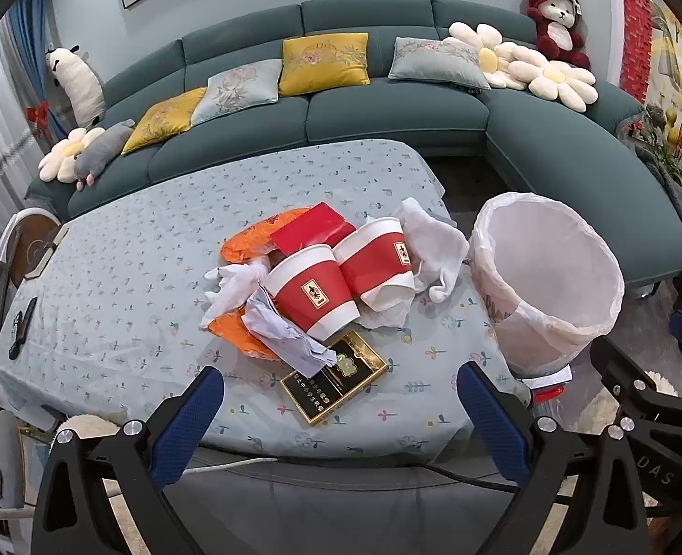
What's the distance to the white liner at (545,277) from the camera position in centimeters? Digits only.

42.8

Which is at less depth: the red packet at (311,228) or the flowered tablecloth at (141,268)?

red packet

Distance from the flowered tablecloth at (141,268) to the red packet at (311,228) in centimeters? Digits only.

34.0

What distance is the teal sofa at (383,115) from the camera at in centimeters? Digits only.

88.4

